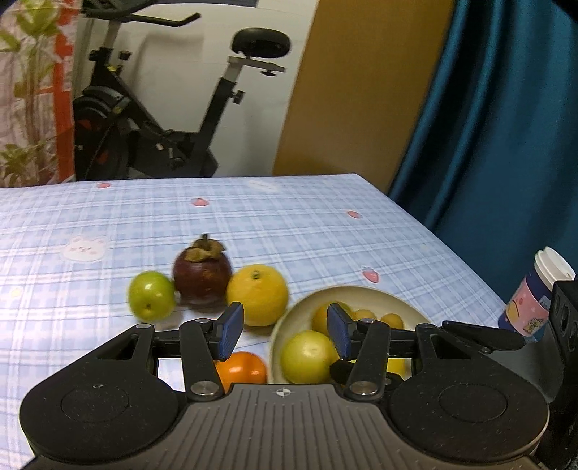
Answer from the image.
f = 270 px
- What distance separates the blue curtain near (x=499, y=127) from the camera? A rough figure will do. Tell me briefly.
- 361 millimeters, roughly.
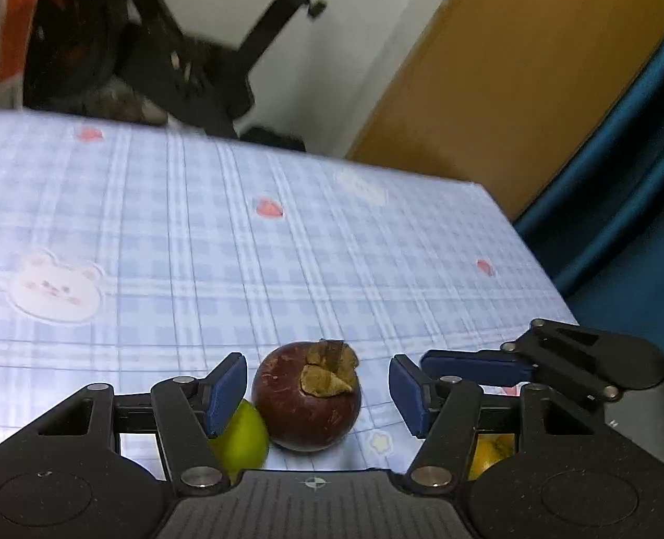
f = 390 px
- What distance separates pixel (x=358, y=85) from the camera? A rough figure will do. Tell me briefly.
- 1085 millimeters, roughly.
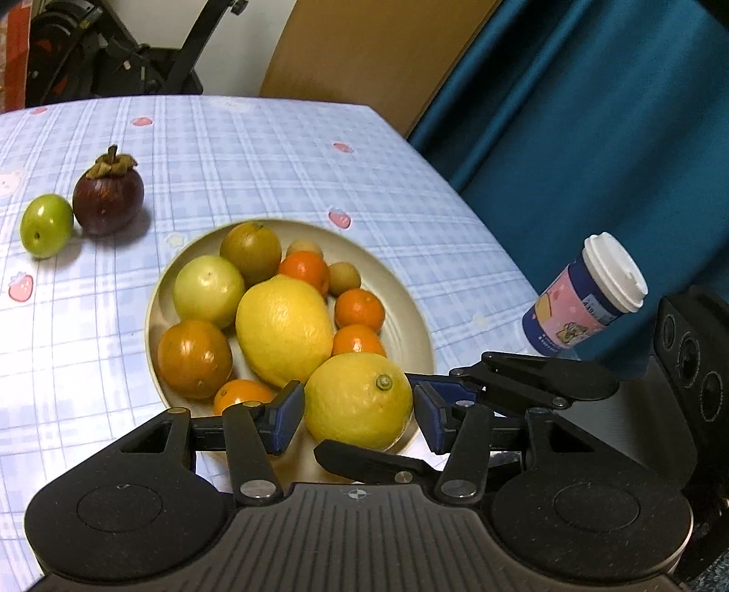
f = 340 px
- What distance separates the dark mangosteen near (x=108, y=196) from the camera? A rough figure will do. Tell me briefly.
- 162 millimeters, roughly.
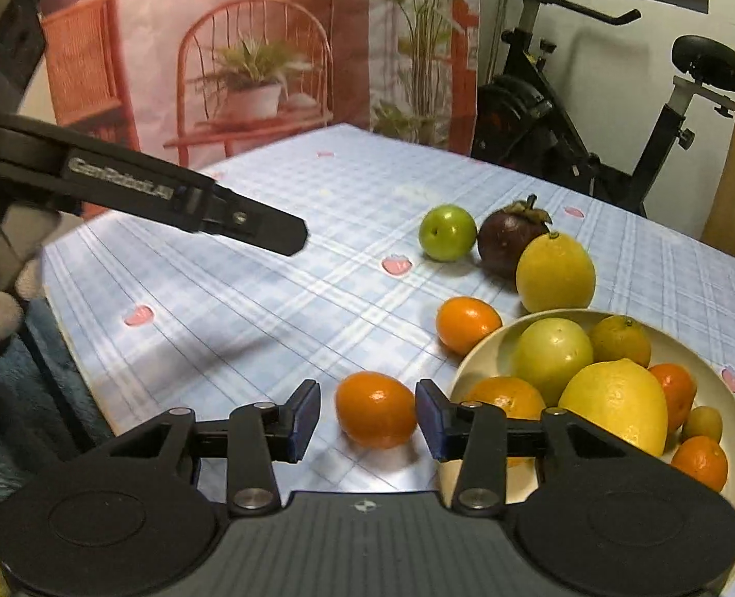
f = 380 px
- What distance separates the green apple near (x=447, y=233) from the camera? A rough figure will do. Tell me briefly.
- 269 millimeters, roughly.
